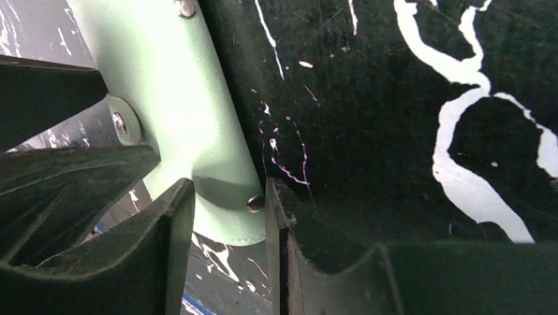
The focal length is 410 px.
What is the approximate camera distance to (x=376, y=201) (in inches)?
4.83

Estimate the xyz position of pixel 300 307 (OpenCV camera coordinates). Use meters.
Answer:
(0.004, 0.027, 0.076)

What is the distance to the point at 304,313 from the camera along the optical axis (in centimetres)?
7.0

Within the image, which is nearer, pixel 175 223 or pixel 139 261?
pixel 139 261

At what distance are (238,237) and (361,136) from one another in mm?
72

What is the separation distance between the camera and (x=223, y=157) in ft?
0.46

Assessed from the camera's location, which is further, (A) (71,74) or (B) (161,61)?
(A) (71,74)

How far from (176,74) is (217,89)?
14 millimetres

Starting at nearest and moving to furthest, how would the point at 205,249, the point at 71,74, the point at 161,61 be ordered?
the point at 161,61 < the point at 71,74 < the point at 205,249

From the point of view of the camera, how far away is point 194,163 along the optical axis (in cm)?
14.3

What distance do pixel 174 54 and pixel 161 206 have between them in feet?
0.16

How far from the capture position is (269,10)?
11.0 cm

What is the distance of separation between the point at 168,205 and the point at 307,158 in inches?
1.85

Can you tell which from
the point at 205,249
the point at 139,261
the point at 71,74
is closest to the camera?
the point at 139,261

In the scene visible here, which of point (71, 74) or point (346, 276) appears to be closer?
point (346, 276)

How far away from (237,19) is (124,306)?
0.282 feet

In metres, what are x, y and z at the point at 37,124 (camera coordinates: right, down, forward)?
(-0.104, -0.014, 0.167)

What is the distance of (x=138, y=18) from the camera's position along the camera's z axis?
121 mm

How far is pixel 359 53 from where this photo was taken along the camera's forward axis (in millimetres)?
100

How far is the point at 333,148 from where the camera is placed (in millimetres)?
123

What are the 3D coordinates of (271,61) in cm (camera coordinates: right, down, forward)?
(-0.2, -2.9, 12.0)

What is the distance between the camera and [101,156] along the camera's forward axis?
0.451 feet

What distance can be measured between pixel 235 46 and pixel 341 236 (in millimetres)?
69
